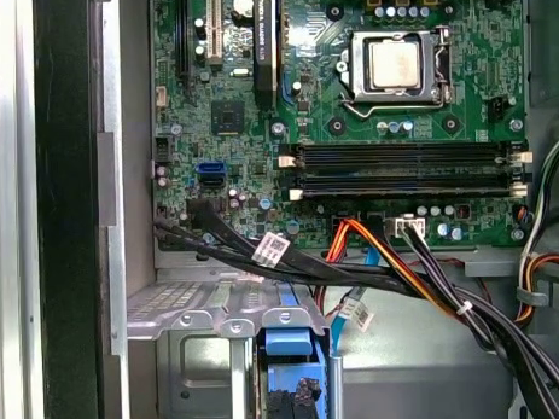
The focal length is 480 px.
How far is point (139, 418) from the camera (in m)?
0.269
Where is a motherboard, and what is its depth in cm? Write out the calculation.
Location: (338, 74)
Edges: (153, 89), (523, 86)
Size in the image = √((523 − 153)² + (89 − 86)²) = 370 px
Physical size ≈ 24.4 cm
Distance from the camera = focal length × physical size / size in the image = 480 × 24.4 / 370 = 31.7 cm
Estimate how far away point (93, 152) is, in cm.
15.7
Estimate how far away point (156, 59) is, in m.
0.313
